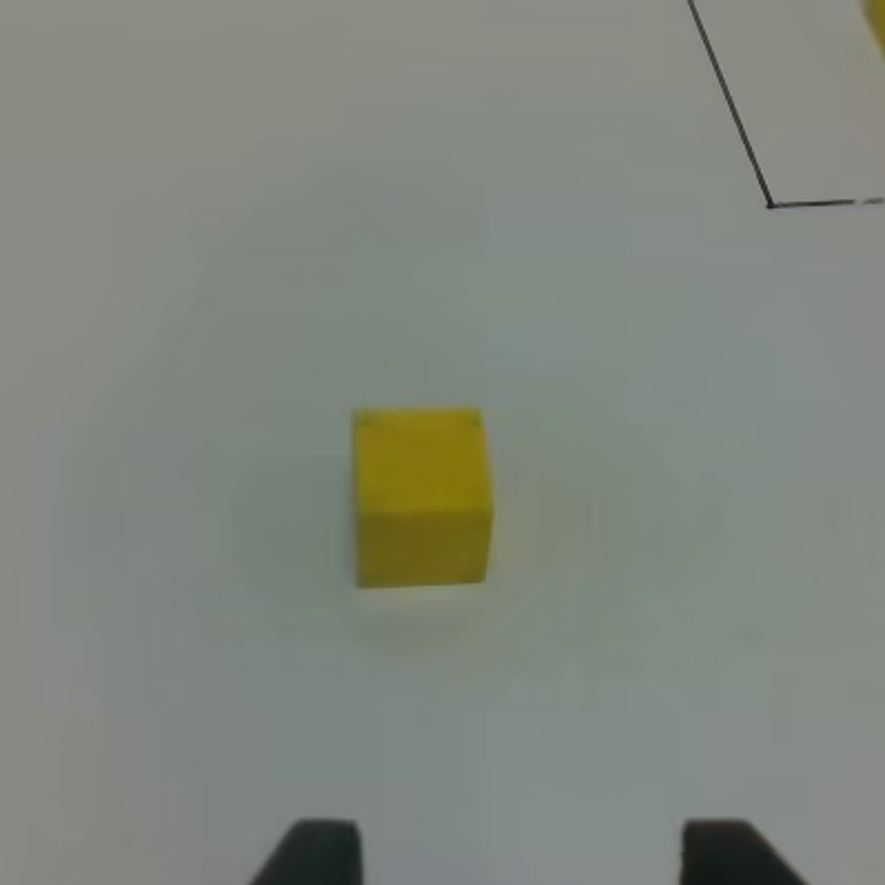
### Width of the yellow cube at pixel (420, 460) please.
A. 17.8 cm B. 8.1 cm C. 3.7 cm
C.

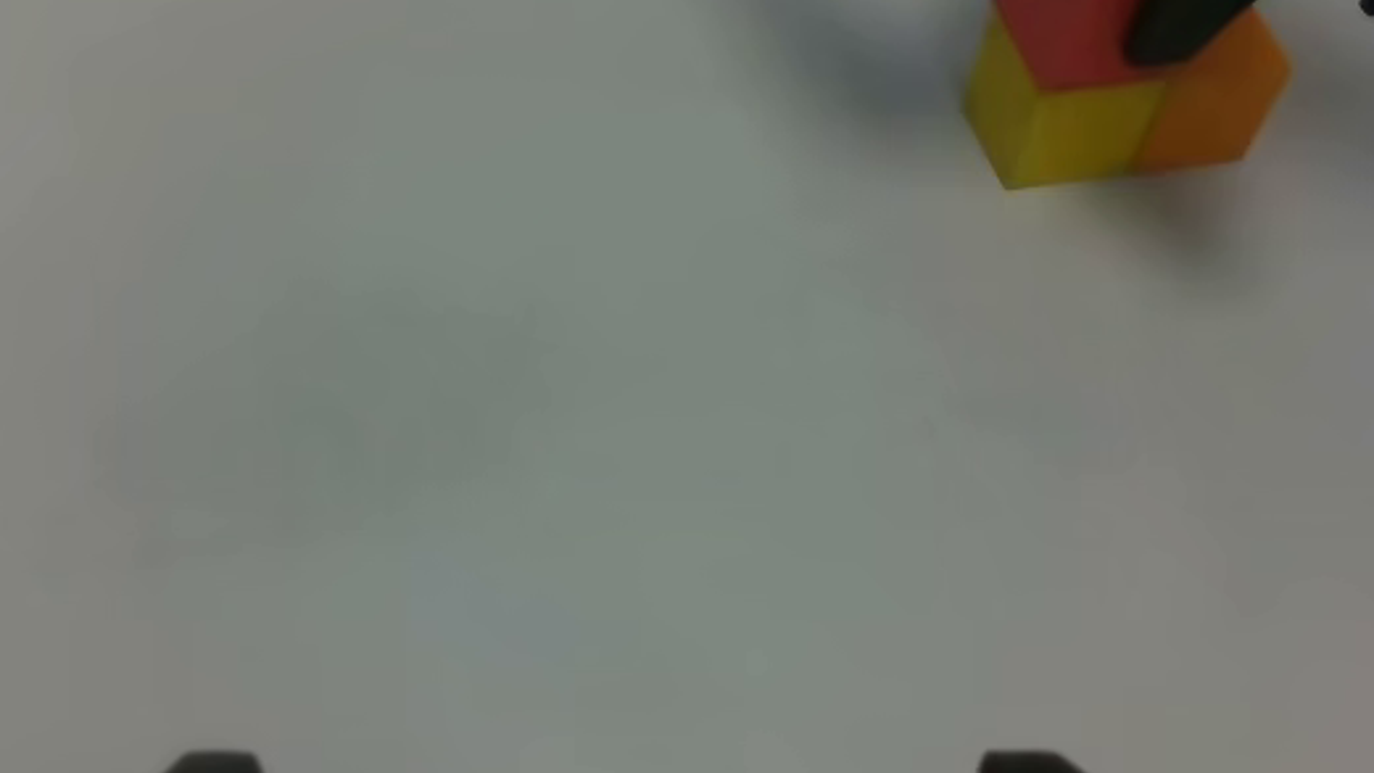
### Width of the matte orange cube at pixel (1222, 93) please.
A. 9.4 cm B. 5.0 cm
B.

